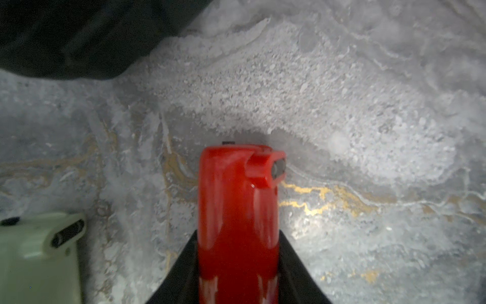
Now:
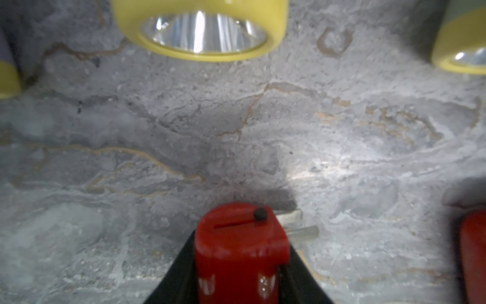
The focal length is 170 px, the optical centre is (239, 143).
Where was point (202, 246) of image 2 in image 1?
moved
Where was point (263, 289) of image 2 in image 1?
moved
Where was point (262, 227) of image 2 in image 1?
moved
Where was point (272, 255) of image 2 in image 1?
moved
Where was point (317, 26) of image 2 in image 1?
out of view
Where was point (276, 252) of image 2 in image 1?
moved
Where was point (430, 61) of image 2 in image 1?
out of view
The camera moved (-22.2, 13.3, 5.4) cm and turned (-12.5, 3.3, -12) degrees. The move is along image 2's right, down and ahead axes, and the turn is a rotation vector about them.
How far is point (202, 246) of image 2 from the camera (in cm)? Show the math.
In image 1: it moved, so can't triangulate
Estimated depth ≈ 6.6 cm
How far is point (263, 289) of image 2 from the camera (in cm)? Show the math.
In image 1: it moved, so can't triangulate
Estimated depth ≈ 6.5 cm
